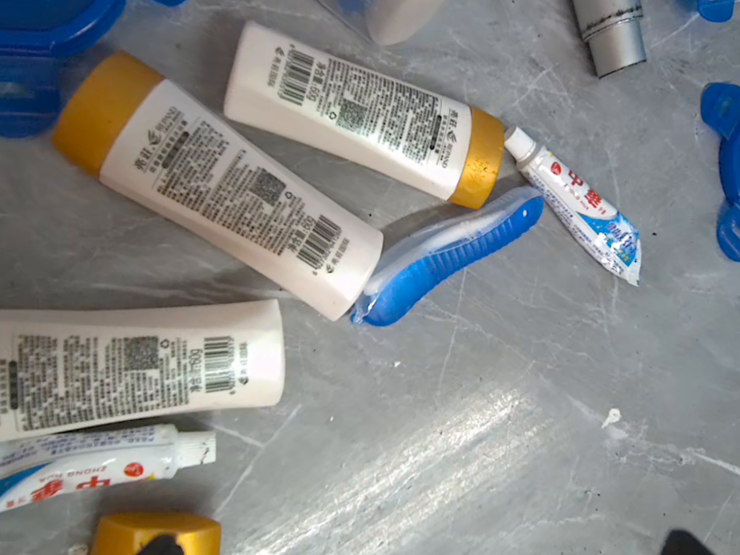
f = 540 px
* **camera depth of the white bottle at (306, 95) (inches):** 8.2
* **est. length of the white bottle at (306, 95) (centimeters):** 11.6
